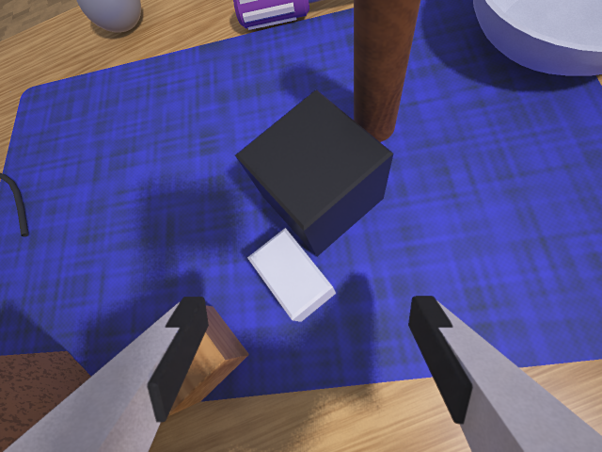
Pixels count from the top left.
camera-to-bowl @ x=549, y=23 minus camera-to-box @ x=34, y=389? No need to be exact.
0.05 m
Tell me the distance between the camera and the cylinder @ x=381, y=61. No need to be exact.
0.12 m
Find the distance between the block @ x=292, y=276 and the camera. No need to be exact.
0.13 m
